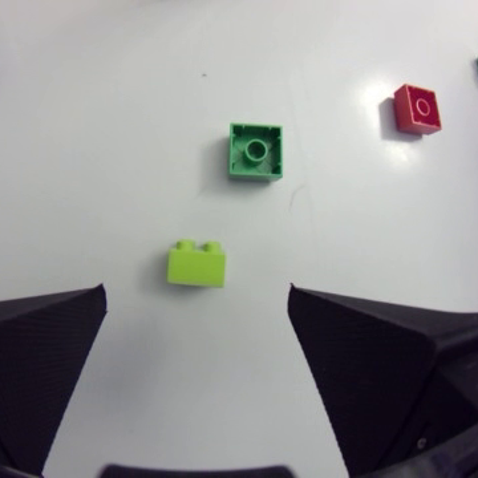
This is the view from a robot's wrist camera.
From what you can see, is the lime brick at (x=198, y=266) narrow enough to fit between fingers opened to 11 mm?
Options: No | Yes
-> No
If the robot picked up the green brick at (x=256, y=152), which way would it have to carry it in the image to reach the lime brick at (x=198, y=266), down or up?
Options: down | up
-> down
